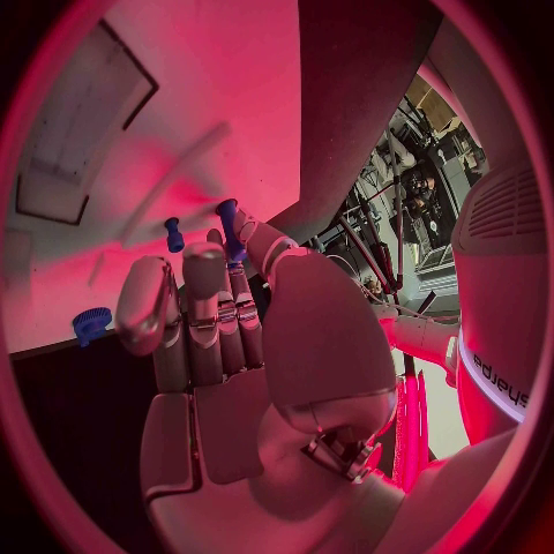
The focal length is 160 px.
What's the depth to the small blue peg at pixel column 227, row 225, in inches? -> 4.9 in
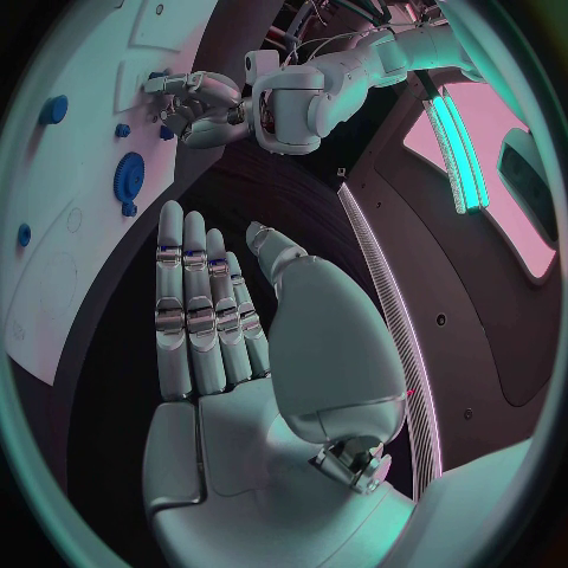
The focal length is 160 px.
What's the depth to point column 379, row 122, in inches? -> 82.7 in
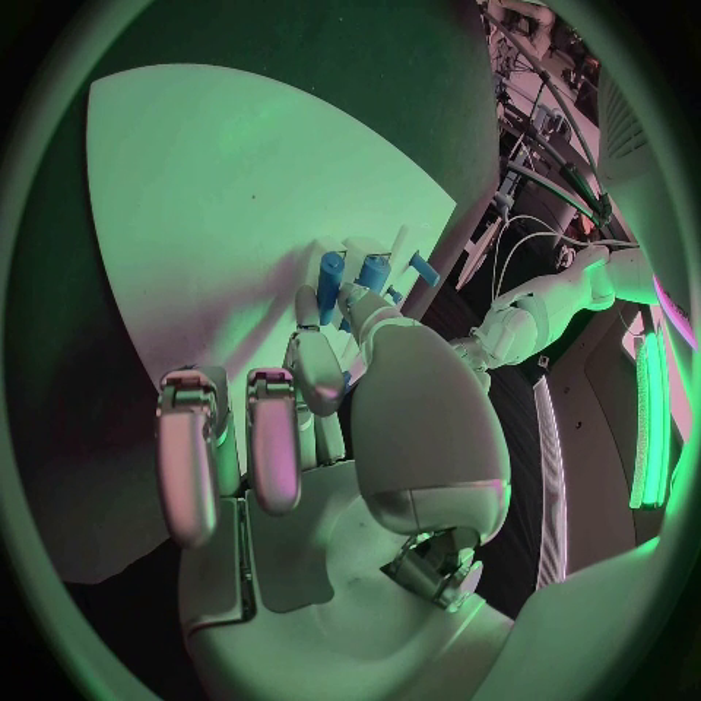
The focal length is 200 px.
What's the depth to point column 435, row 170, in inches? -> 6.5 in
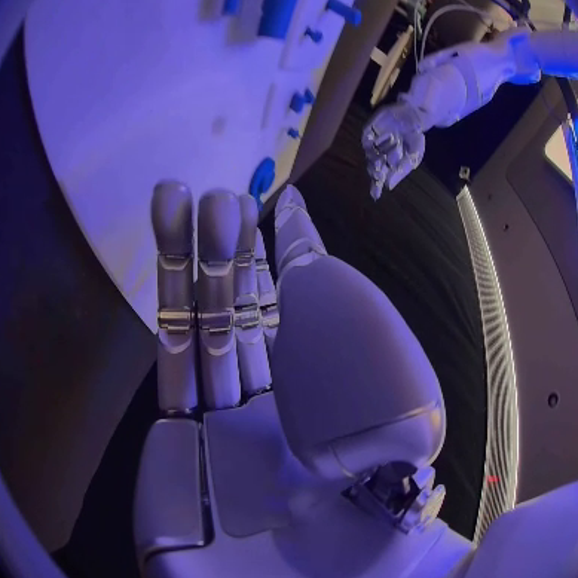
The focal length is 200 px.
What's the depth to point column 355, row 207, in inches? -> 51.6 in
